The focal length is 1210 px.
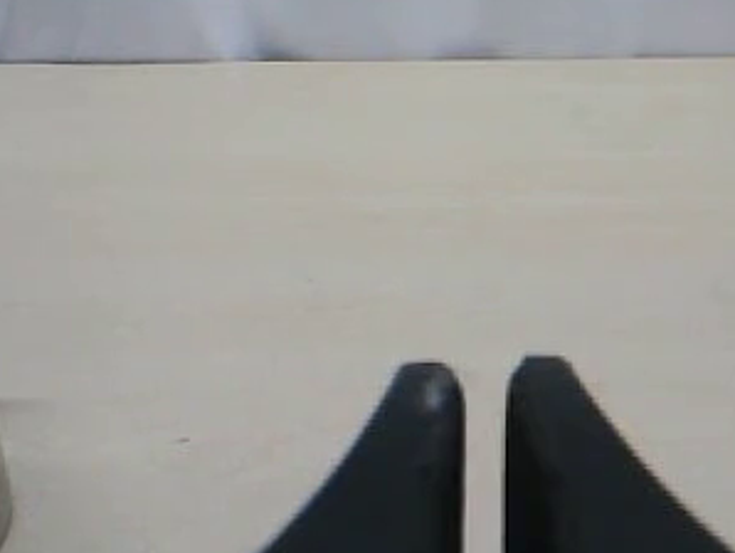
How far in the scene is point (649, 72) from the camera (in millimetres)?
685

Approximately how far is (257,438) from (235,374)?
0.038 metres

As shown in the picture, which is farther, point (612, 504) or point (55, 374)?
point (55, 374)

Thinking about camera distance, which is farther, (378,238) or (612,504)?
(378,238)

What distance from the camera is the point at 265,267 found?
0.523 meters

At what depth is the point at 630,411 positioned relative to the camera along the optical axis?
1.431 ft

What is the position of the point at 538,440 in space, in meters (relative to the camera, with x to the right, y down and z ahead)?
(0.014, 0.013, 0.098)

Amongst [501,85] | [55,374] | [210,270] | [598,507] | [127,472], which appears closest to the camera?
[598,507]

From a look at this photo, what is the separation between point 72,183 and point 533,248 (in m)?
0.224

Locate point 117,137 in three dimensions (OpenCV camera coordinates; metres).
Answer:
(-0.129, -0.072, 0.633)

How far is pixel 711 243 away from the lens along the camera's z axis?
52.9 cm

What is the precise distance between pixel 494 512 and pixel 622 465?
0.308 meters

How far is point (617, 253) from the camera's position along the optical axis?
1.717ft

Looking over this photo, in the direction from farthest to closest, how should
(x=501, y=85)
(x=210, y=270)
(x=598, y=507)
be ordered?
(x=501, y=85) > (x=210, y=270) > (x=598, y=507)

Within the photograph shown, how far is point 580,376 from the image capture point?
45.3 centimetres

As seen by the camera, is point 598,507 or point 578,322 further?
point 578,322

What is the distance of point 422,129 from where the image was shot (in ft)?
2.064

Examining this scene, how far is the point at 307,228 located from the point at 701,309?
0.581ft

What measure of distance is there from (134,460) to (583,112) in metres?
0.327

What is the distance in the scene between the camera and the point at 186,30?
70.2 cm

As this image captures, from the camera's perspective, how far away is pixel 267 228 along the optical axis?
1.805 ft

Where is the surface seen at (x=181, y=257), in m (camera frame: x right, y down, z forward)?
(-0.080, -0.008, 0.531)

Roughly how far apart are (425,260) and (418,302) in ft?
0.104
